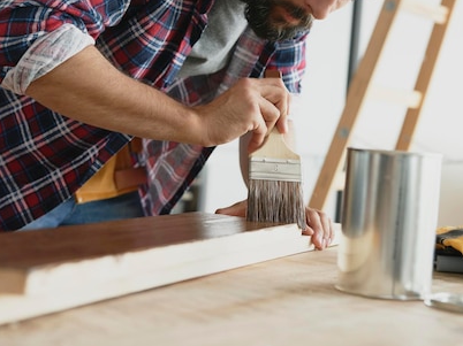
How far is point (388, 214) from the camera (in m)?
0.902
